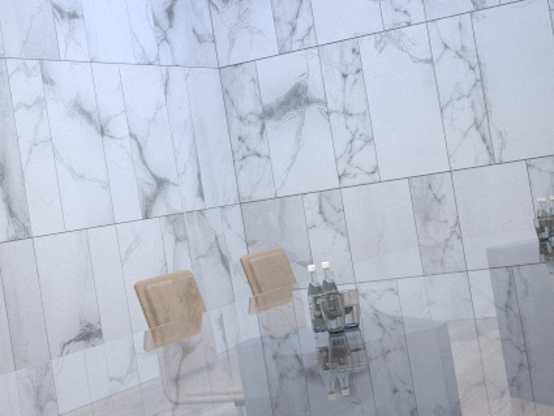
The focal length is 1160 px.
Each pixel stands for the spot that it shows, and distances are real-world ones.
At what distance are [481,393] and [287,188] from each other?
314 inches

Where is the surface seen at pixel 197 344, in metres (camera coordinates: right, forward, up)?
(-0.27, 3.85, -0.45)

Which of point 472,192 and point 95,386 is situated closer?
point 95,386

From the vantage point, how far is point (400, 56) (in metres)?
9.72

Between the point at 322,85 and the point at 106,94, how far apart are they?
2.10m

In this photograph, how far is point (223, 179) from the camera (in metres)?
10.3

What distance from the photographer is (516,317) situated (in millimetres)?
3364

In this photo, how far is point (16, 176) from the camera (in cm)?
778

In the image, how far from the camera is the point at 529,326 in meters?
3.15

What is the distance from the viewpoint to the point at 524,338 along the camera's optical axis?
2965mm

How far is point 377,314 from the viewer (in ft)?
12.9

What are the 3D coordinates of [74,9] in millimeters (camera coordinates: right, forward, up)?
(-1529, 8636, 1500)

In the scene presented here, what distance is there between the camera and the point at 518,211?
940 centimetres

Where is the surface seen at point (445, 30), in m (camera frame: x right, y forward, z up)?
(1.38, 9.53, 1.46)

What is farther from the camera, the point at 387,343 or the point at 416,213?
the point at 416,213

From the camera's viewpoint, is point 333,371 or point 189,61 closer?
point 333,371

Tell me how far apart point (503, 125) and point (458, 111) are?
1.30 feet

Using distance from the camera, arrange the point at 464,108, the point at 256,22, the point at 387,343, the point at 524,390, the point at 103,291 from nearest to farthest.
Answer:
1. the point at 524,390
2. the point at 387,343
3. the point at 103,291
4. the point at 464,108
5. the point at 256,22

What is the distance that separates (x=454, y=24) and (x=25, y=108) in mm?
3644

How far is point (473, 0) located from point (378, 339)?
6.54 metres

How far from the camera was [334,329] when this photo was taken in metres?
3.59

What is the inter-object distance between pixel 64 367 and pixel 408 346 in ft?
4.11

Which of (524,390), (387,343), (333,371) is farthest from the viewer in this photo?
(387,343)
